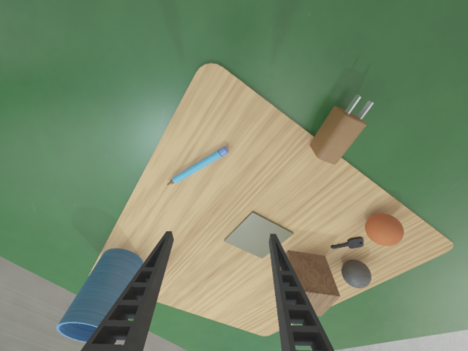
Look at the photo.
Operator: Estimate how much forward motion is left before the fingertips draw level with the key. A rough figure will do.
Robot: 98 millimeters
Operator: What advance is still needed to bring the fingertips level with the tile @ (257, 235)? A rough figure will do.
Robot: 100 millimeters
Operator: From the tips of the fingers, how far is it to the mug? A rough figure will do.
Robot: 241 millimeters
Operator: How much farther forward along the gripper's pointing direction is the ball @ (384, 229) than the fingertips? A rough figure will do.
Robot: 72 millimeters
Operator: How much does the wrist need to advance for the fingertips to be even with the charger? A rough figure will do.
Robot: 75 millimeters
